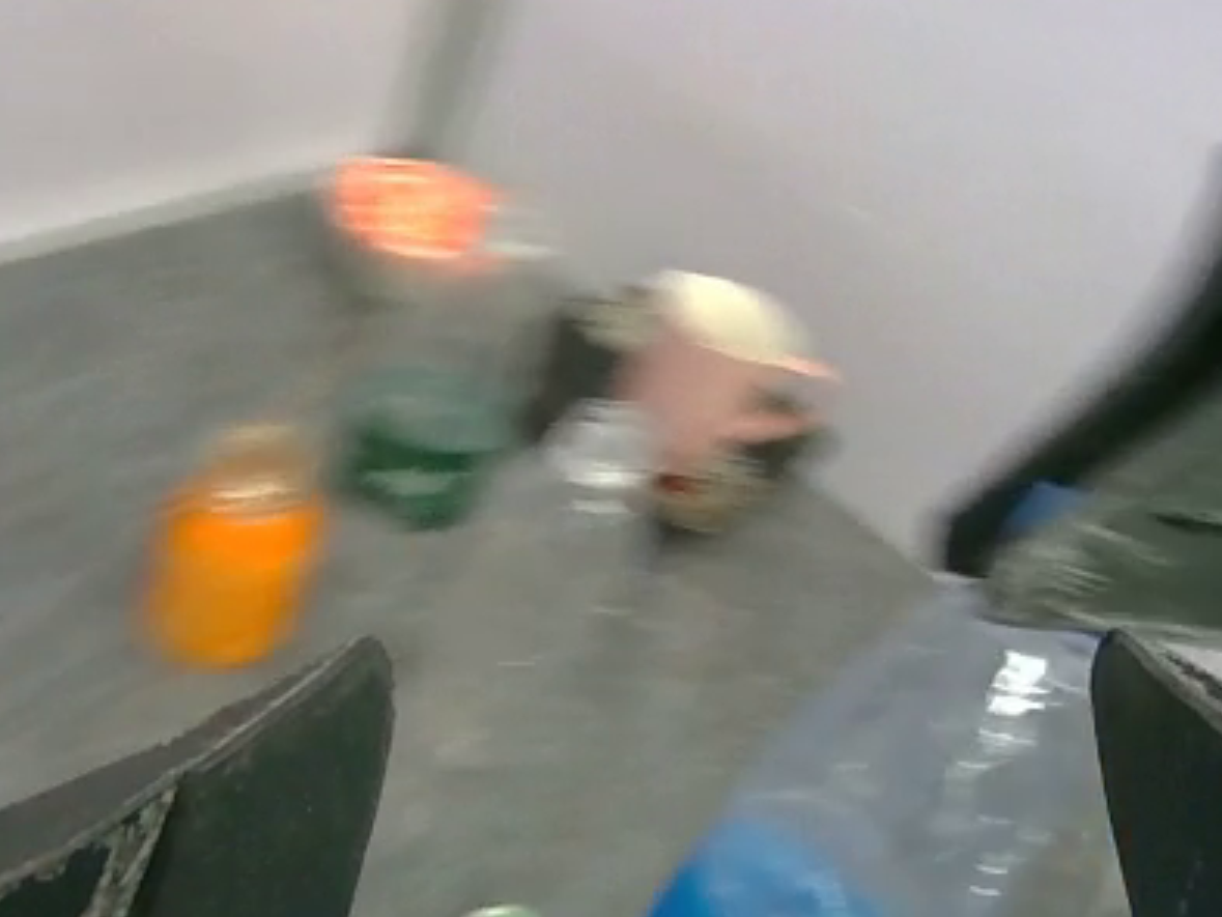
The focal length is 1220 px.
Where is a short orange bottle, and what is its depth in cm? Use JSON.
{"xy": [240, 533], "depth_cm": 50.7}
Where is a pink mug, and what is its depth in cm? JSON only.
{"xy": [722, 346], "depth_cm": 73.2}
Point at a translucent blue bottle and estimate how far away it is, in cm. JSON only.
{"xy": [847, 881], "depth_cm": 24.9}
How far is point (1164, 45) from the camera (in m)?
0.704
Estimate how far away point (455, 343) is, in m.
0.800
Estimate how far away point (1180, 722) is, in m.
0.119
